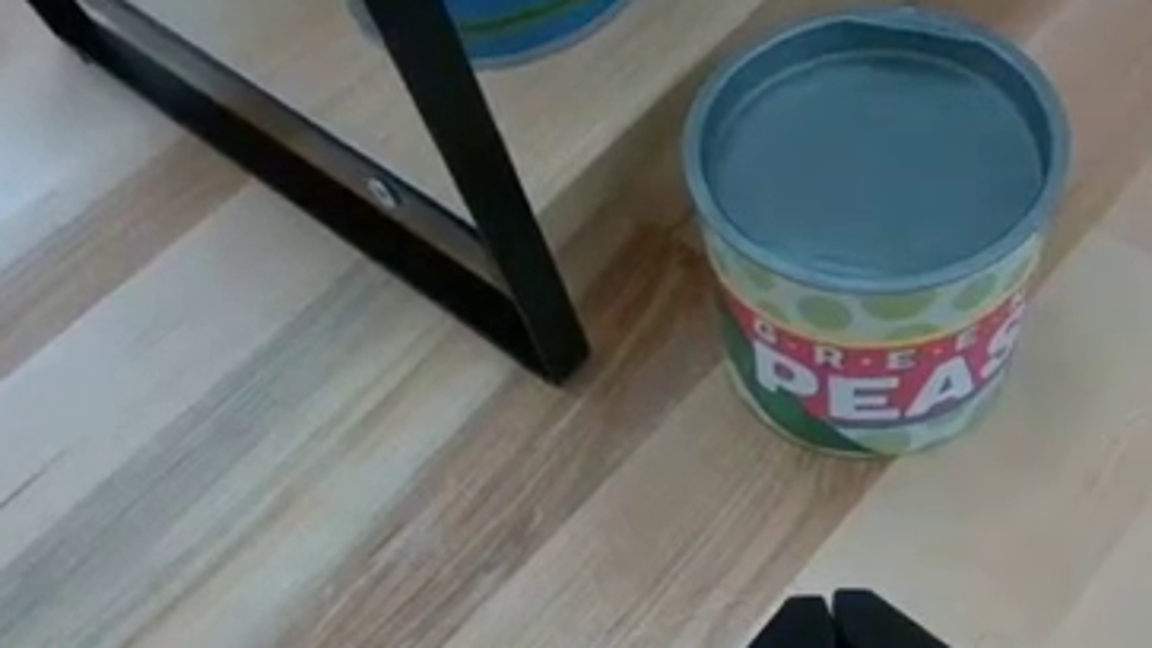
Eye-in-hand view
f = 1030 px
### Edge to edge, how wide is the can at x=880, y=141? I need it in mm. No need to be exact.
57

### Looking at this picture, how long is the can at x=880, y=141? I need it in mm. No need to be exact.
81

